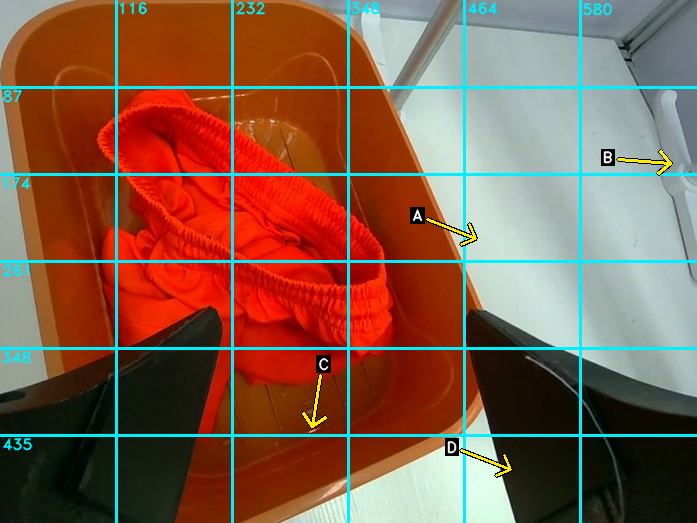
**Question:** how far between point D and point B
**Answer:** 79.6 centimetres

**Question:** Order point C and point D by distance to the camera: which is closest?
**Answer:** point D

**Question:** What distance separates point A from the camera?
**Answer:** 54.5 centimetres

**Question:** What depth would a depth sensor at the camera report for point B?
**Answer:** 69.9 centimetres

